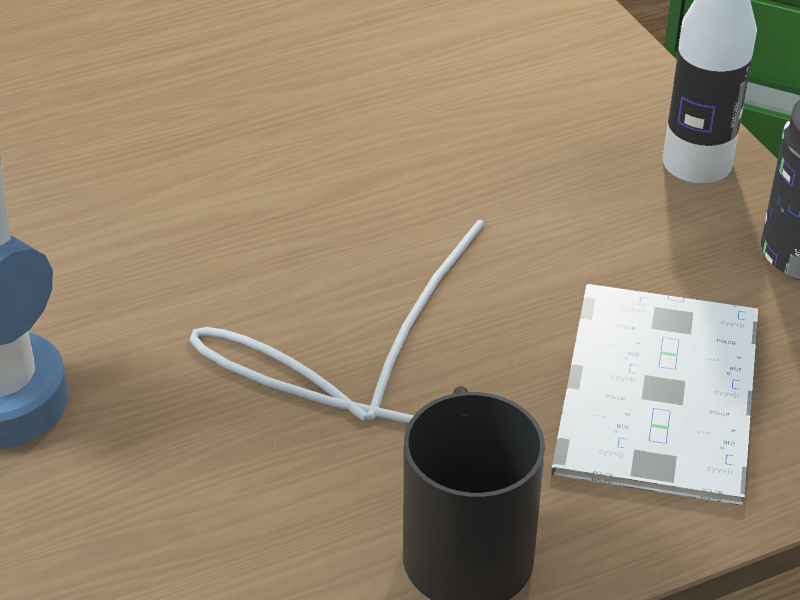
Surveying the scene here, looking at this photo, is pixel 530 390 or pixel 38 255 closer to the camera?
pixel 38 255

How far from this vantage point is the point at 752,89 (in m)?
2.498

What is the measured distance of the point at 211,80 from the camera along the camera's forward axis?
1.495 metres

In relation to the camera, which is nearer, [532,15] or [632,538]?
[632,538]

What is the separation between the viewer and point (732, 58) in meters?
1.302

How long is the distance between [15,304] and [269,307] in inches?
9.32

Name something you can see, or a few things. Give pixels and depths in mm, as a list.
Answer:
- book [659, 395]: 1190 mm

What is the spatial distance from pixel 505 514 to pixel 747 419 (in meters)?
0.258

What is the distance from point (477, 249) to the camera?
1.323 m

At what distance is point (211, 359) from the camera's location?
1.224 metres

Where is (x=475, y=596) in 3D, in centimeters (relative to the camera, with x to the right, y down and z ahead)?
(4.9, 19.1, 105.0)

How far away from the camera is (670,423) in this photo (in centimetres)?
117.0

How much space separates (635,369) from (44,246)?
0.488 m

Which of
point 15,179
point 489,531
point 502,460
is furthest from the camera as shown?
point 15,179

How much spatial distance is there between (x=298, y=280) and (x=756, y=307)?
36.1cm

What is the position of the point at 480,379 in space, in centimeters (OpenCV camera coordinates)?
(6.0, 5.9, 121.4)

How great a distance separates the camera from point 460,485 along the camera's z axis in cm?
110.5

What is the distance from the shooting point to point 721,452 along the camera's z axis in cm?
114.9
